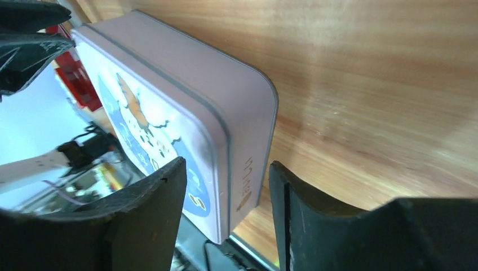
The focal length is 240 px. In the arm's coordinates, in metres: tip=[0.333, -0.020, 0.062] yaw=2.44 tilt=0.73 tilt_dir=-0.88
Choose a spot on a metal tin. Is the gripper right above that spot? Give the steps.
Metal tin: at (190, 101)
Where the gripper would land: (233, 158)
Error right in the picture ≈ -0.025 m
Error up in the picture ≈ 0.035 m
Picture right, in the arm's axes = (cos(yaw), sin(yaw)) = (cos(2.44), sin(2.44)) = (-0.764, 0.645)
Picture up, in the arm's axes = (-sin(yaw), cos(yaw)) = (-0.645, -0.764)
Move = error right × picture right + error up × picture up = -0.025 × (-0.764, 0.645) + 0.035 × (-0.645, -0.764) = (-0.003, -0.043) m
Target = tip + move = (0.333, -0.020) + (-0.003, -0.043) = (0.330, -0.063) m
Length of the move = √((-0.003)² + (-0.043)²) = 0.043 m
Lined up (within 0.02 m)? 0.043 ≥ 0.02, so no
